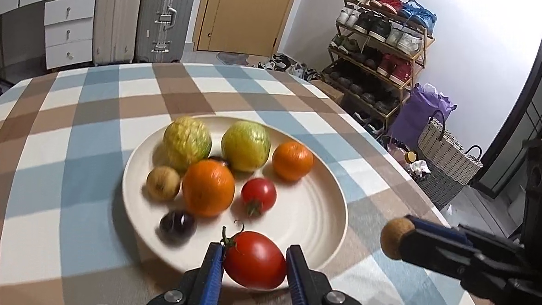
the location of the red tomato near 254,265 relative to the small tomato near 258,195, in camera left/right, up/down, forward/back: 0.3 centimeters to the left, 3.0 centimeters down and 8.4 centimeters back
Relative to the cream plate near 312,224, the dark plum is on the left in the image.
If the robot picked up the small tomato near 258,195, it would carry it to the small brown fruit near 163,188 by moving it to the left in the frame.
In image terms, the vertical direction the small brown fruit near 163,188 must move to reach the red tomato near 254,265 is down.
the depth move for the cream plate near 312,224 to reach the red tomato near 254,265, relative to the camera, is closer
Pushing the red tomato near 254,265 to the small brown fruit near 163,188 moves it, in depth from the camera, farther
